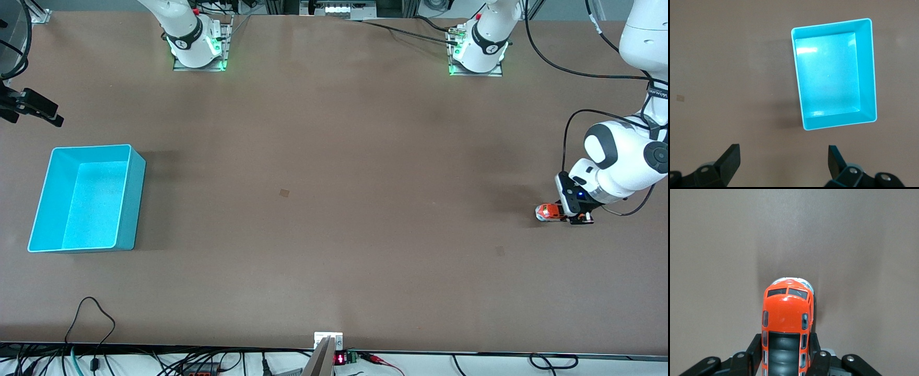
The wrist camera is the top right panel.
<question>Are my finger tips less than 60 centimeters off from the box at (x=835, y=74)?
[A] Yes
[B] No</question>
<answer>[A] Yes</answer>
